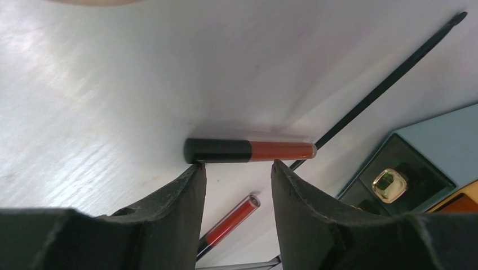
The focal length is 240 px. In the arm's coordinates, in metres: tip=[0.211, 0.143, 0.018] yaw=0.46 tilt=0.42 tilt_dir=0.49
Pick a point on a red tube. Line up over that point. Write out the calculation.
Red tube: at (251, 149)
Spot straight below the gripper: (238, 162)
Gap right in the image ≈ 0.010 m
Gap up in the image ≈ 0.005 m
Image right, in the arm's axes = (cos(yaw), sin(yaw)) = (cos(0.46), sin(0.46)) = (0.896, 0.444)
Image up, in the arm's axes = (-sin(yaw), cos(yaw)) = (-0.444, 0.896)
Move = gap right × image right + gap up × image up = 0.010 × (0.896, 0.444) + 0.005 × (-0.444, 0.896) = (0.007, 0.009) m
New position = tip + move = (0.211, 0.143) + (0.007, 0.009) = (0.218, 0.152) m
Distance to move = √(0.007² + 0.009²) = 0.011 m
Lined up to begin with (within 0.02 m)? 0.011 < 0.02, so yes
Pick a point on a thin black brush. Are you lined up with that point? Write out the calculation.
Thin black brush: at (389, 81)
Spot straight below the gripper: (238, 162)
Gap right in the image ≈ 0.122 m
Gap up in the image ≈ 0.017 m
Image right, in the arm's axes = (cos(yaw), sin(yaw)) = (cos(0.46), sin(0.46)) = (0.896, 0.444)
Image up, in the arm's axes = (-sin(yaw), cos(yaw)) = (-0.444, 0.896)
Move = gap right × image right + gap up × image up = 0.122 × (0.896, 0.444) + 0.017 × (-0.444, 0.896) = (0.102, 0.069) m
New position = tip + move = (0.211, 0.143) + (0.102, 0.069) = (0.313, 0.212) m
Distance to move = √(0.102² + 0.069²) = 0.123 m
Lined up (within 0.02 m)? 0.123 ≥ 0.02, so no
